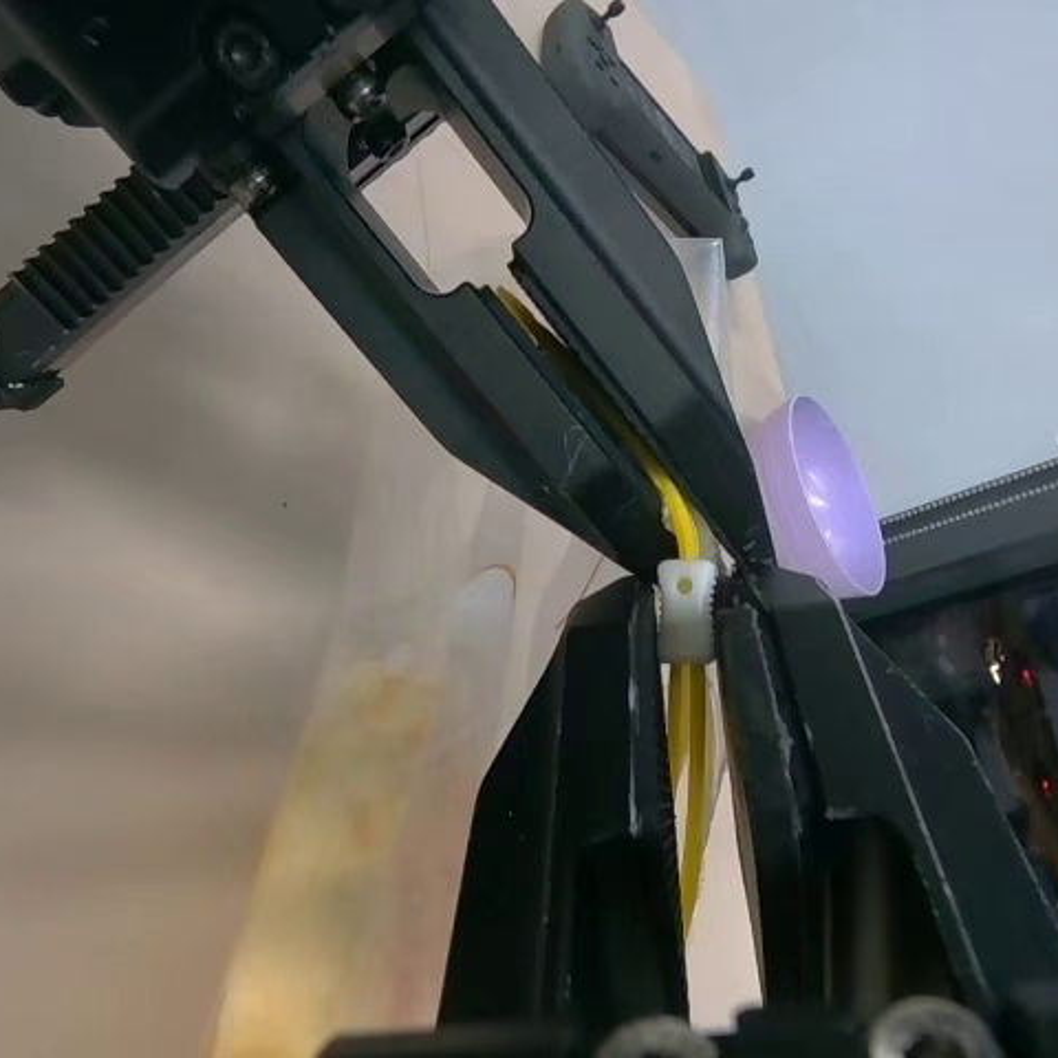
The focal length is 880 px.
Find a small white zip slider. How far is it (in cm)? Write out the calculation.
Pixel: (684, 611)
Edges: (687, 560), (687, 662)
Apparent span = 662 - 560 = 102 px
Real span: about 1.0 cm
Depth = focal length * real span / apparent span = 880 * 1.0 / 102 = 8.6 cm
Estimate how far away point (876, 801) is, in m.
0.062
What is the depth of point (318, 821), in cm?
22.0
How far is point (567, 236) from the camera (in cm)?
9.8
